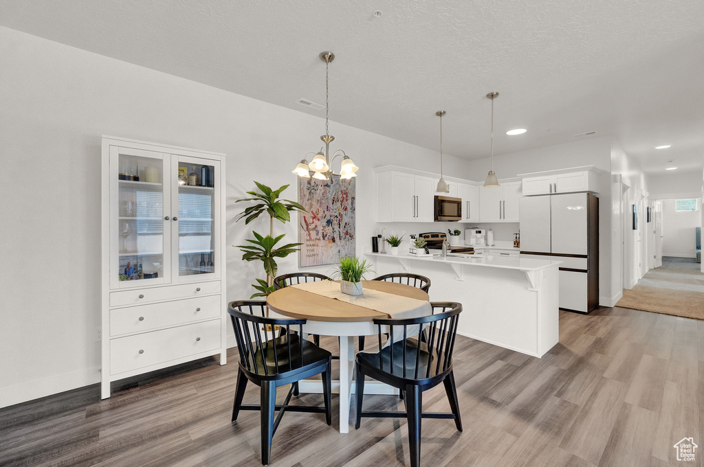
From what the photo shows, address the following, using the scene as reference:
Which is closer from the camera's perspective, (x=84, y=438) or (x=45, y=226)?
(x=84, y=438)

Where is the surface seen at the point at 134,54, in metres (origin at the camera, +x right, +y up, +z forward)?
(-1.83, 1.50, 2.67)

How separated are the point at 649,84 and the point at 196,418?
4969 millimetres

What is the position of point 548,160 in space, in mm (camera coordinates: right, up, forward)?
(3480, 1298, 5633)

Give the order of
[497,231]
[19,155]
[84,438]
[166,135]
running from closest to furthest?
[84,438]
[19,155]
[166,135]
[497,231]

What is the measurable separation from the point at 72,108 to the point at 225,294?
1957 mm

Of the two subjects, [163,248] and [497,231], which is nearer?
[163,248]

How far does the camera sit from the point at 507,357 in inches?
125

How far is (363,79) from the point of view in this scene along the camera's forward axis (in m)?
3.06

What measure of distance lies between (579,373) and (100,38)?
4815mm

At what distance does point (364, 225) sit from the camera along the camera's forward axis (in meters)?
4.68

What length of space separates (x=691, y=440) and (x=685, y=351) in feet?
6.25

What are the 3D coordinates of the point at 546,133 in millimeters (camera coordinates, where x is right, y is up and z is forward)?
(2957, 1518, 4820)

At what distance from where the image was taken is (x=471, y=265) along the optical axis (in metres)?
3.69

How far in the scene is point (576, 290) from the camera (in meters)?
4.74

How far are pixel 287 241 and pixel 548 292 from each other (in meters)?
2.91

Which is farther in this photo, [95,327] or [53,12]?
[95,327]

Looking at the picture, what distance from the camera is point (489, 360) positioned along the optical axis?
10.2ft

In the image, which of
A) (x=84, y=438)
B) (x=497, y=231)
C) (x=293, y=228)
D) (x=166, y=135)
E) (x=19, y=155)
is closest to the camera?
(x=84, y=438)

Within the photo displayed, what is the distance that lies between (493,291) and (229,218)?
2958mm

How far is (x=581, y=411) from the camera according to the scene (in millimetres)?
2250

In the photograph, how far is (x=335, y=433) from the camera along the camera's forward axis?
79.8 inches

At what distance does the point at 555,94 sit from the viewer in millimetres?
3385
